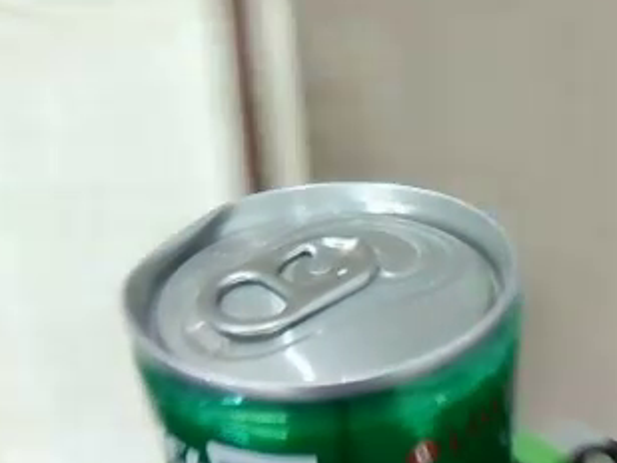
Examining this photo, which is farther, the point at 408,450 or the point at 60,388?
the point at 60,388

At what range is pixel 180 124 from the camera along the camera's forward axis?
1.366 feet

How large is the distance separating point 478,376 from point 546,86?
1.155 ft

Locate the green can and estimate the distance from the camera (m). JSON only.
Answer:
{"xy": [338, 390], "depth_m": 0.087}

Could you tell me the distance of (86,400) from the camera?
452 mm

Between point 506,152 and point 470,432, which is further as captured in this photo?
point 506,152

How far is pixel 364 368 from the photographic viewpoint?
0.292ft

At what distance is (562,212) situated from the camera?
0.423 m

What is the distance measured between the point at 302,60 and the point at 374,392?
1.126 feet

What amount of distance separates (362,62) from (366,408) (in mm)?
344

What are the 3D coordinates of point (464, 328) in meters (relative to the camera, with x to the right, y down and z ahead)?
(0.021, 0.013, 0.094)

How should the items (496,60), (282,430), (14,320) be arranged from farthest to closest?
1. (14,320)
2. (496,60)
3. (282,430)

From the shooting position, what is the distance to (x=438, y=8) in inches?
15.81

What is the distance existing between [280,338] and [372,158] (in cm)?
33.0

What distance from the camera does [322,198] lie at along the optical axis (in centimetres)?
12.7

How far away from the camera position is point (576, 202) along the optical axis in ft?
1.384

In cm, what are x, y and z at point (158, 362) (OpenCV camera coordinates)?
(-2.0, 1.8, 9.6)

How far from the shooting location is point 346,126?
1.367ft
